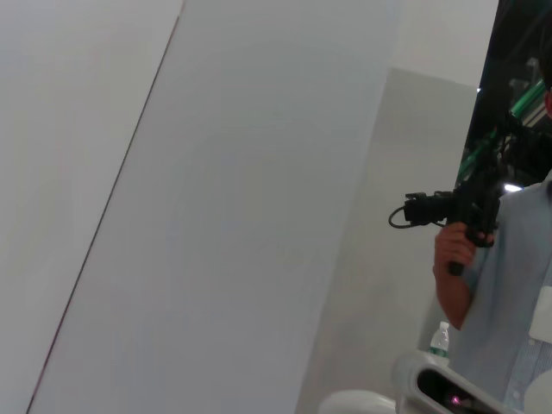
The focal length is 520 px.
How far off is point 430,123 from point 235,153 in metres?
1.216

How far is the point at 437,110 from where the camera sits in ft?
6.214

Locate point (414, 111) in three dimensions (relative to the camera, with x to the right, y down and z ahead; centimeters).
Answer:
(51.6, -35.1, 189.1)

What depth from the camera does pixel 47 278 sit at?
73.2cm

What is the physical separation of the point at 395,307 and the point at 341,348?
0.225m

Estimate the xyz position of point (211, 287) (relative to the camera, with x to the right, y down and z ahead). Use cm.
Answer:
(-9.2, 12.3, 82.5)

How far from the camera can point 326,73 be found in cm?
90.1

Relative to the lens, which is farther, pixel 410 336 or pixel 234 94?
pixel 410 336

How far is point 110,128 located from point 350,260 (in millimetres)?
1148

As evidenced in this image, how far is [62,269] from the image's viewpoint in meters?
0.767

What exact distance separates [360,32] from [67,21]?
0.508 meters

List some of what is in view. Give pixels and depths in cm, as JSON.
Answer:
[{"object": "person", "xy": [501, 276], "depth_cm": 99.4}]

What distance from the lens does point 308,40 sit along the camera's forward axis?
909 mm

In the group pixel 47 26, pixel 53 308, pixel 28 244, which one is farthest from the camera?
pixel 53 308

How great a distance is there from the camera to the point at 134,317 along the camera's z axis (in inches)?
31.99

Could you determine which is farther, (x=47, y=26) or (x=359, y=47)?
(x=359, y=47)

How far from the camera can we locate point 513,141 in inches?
49.14

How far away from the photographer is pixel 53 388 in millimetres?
791
